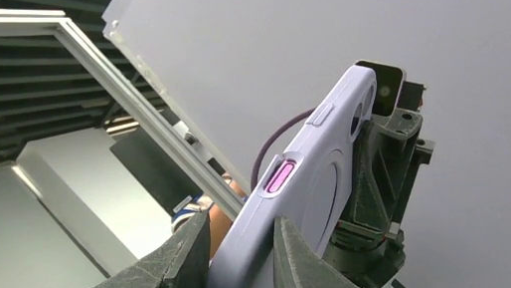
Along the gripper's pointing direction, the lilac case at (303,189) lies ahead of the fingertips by 0.017 meters.
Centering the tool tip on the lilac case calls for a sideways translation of 0.023 meters to the right.
